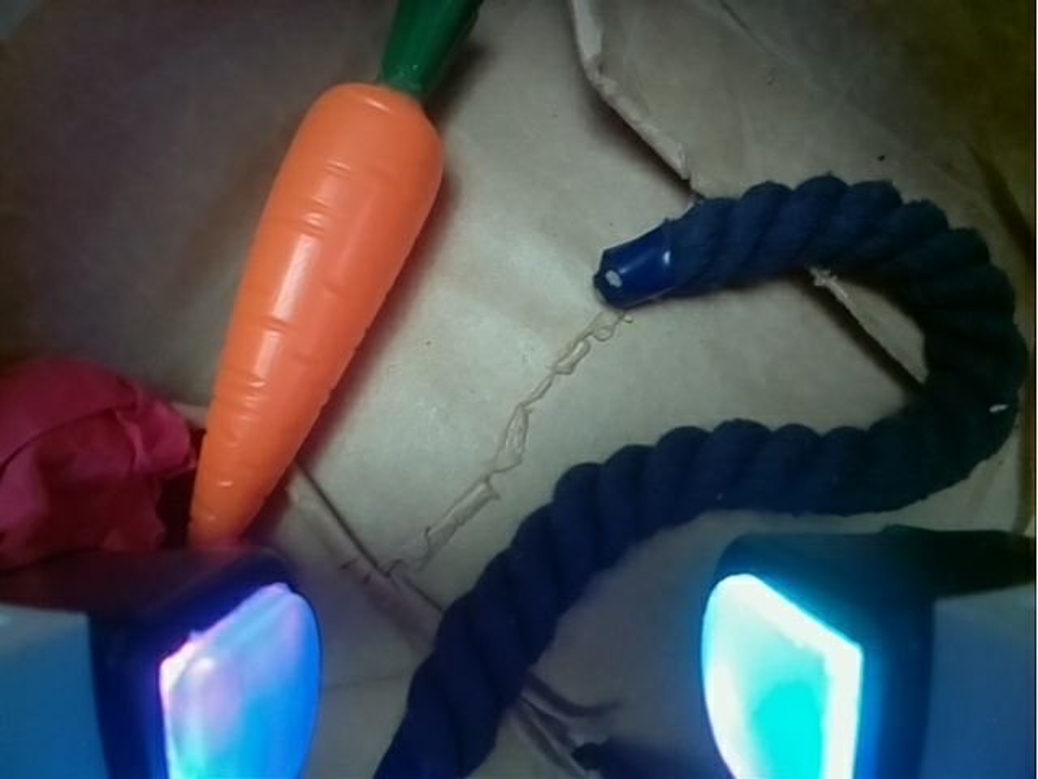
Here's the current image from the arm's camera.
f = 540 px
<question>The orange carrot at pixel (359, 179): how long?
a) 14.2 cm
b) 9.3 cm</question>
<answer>b</answer>
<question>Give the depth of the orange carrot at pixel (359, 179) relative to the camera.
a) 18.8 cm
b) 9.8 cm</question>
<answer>b</answer>
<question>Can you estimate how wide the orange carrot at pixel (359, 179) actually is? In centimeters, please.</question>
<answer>2.4 cm</answer>
